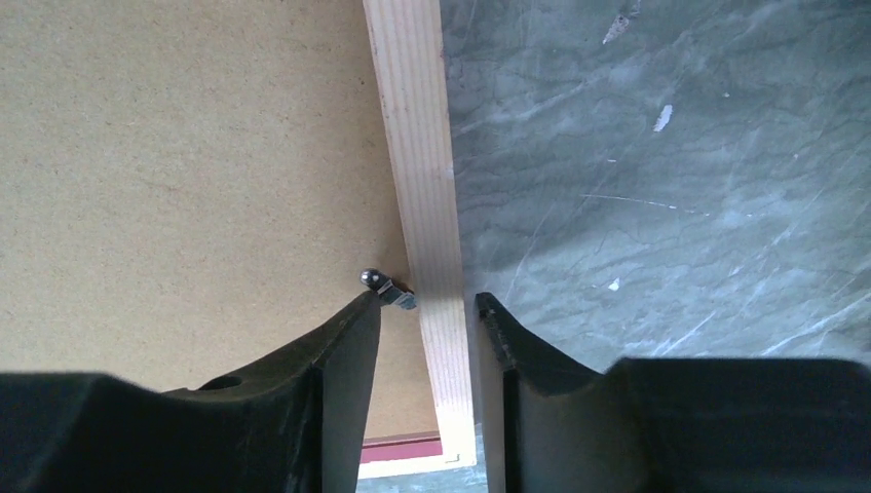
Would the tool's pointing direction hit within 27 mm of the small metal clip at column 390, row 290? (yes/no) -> Yes.
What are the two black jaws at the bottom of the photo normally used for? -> Gripping and picking up objects.
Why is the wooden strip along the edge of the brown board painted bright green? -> It isn't green; it's pale, natural-looking wood.
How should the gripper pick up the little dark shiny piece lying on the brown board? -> Pinch it gently, without bumping the wooden edge.
